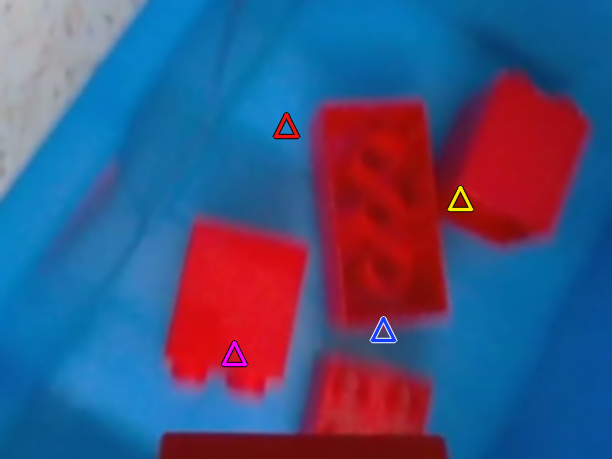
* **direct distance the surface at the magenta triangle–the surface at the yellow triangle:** 0.080m
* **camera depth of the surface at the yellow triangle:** 0.230m
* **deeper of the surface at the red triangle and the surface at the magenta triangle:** the surface at the red triangle
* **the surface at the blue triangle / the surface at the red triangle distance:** 0.070m
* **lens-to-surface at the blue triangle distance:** 0.243m
